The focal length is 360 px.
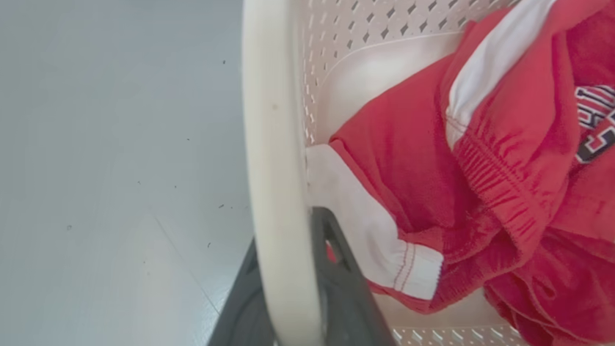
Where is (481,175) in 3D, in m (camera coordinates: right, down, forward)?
(0.078, 0.001, 0.161)

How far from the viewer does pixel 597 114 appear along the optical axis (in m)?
0.173

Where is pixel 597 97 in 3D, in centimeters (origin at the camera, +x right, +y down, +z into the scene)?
(14.3, -3.7, 17.4)

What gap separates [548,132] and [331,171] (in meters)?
0.095

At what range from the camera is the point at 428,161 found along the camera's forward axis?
18.6 centimetres

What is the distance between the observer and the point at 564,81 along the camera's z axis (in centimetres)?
15.5

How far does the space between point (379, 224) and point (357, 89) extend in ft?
0.312

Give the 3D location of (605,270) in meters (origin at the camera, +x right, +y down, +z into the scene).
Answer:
(0.146, 0.048, 0.175)

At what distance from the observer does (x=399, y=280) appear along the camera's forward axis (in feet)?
0.536

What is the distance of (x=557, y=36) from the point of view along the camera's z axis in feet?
0.515

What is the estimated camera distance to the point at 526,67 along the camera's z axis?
0.510 ft

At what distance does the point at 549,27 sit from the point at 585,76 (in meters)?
0.042

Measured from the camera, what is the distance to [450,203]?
182 millimetres

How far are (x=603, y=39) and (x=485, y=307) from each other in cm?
15.7

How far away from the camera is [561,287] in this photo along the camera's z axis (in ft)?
0.597

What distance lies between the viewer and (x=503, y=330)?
206 millimetres

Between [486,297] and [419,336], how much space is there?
0.157 ft
